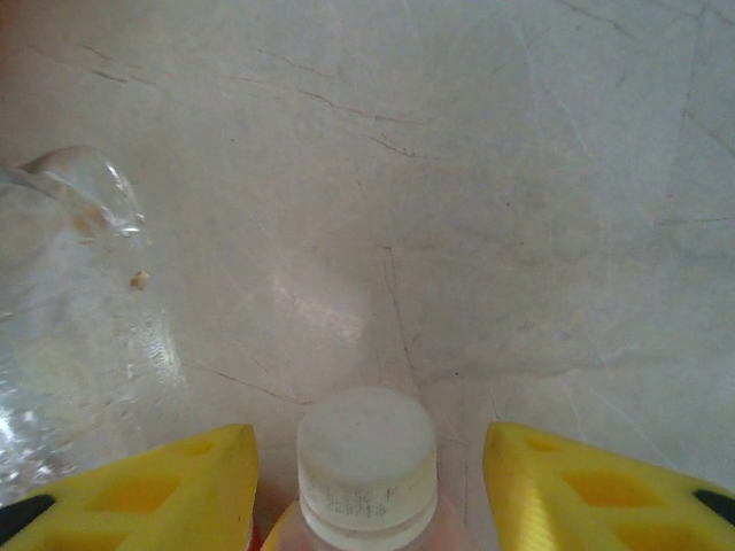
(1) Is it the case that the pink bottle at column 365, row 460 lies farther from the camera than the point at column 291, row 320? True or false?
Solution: False.
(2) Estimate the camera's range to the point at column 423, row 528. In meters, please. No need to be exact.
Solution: 0.09 m.
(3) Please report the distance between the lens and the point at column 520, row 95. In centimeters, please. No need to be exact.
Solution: 9 cm.
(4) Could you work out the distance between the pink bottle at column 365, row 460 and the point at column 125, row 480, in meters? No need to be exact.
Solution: 0.04 m.
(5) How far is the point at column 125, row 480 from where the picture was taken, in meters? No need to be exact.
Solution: 0.07 m.
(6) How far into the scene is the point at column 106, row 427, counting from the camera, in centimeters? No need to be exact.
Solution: 16 cm.
